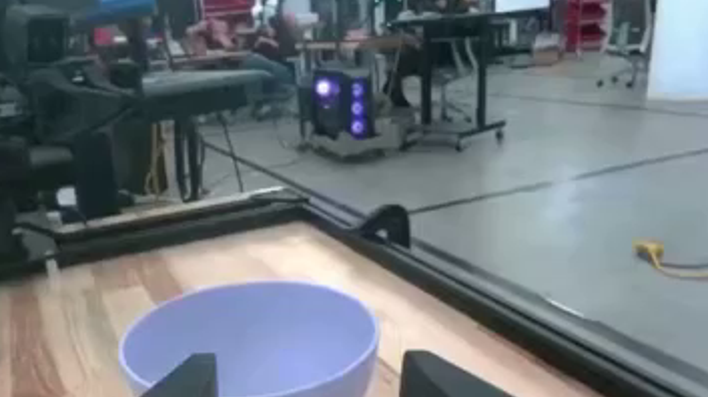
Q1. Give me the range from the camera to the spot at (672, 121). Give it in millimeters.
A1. Approx. 5419 millimeters

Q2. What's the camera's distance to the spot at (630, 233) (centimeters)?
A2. Approx. 327.0 centimeters

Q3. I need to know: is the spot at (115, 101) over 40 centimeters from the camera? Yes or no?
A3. Yes

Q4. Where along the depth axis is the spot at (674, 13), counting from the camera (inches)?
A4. Approx. 218.7 inches

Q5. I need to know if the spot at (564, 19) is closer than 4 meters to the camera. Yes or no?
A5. No

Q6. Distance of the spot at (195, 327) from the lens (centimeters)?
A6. Approx. 40.8 centimeters

